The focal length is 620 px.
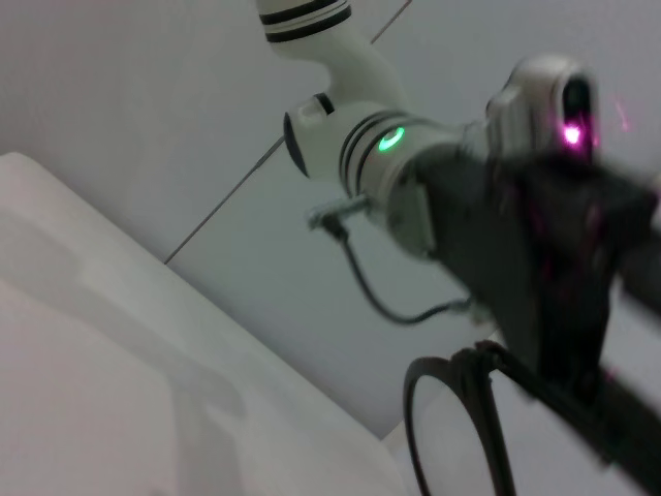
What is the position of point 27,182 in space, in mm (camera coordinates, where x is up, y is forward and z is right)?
(68, 638, -313)

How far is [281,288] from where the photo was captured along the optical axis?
2.593ft

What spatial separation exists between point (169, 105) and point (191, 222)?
137 mm

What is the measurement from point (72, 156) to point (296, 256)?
0.915 ft

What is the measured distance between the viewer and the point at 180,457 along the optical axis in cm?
46.7

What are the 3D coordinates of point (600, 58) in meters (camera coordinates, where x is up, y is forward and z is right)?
(0.231, 0.763, 0.318)

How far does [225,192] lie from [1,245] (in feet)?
0.92

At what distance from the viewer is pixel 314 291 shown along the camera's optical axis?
2.622ft

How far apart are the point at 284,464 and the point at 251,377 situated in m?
0.13

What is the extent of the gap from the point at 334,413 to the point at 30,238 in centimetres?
45.5

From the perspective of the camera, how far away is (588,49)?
75.6 centimetres

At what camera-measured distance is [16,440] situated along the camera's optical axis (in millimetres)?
349

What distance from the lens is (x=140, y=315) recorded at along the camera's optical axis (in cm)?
59.8

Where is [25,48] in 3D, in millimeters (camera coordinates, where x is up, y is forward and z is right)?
(210, 657, -325)

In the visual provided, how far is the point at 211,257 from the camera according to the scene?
2.502 feet

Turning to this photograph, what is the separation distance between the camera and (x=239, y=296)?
78.5cm

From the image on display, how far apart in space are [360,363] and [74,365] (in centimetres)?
46.2

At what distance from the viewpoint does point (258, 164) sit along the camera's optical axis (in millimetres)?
732
